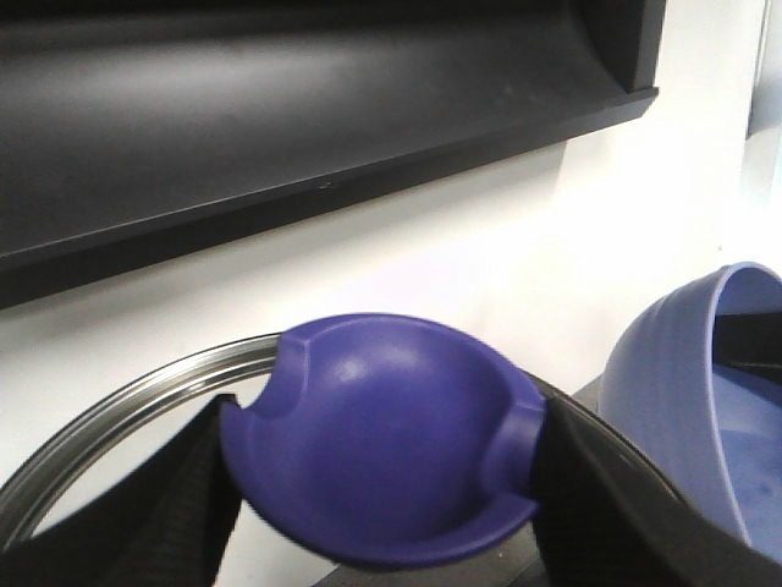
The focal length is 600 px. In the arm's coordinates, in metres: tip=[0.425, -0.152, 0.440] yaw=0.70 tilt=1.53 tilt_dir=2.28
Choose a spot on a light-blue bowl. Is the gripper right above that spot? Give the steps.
Light-blue bowl: pixel (704, 418)
Going straight down, the gripper lands at: (389, 440)
Error right in the image ≈ 0.101 m
Error up in the image ≈ 0.077 m
Image right, in the arm's axes = (cos(yaw), sin(yaw)) = (cos(0.70), sin(0.70)) = (0.765, 0.644)
Image up, in the arm's axes = (-sin(yaw), cos(yaw)) = (-0.644, 0.765)
Move = error right · image right + error up · image up = 0.101 · (0.765, 0.644) + 0.077 · (-0.644, 0.765) = (0.028, 0.124) m
Target = tip + move = (0.425, -0.152) + (0.028, 0.124) = (0.453, -0.028) m
Length of the move = √(0.028² + 0.124²) = 0.127 m
Lined up (within 0.02 m)? 0.127 ≥ 0.02, so no
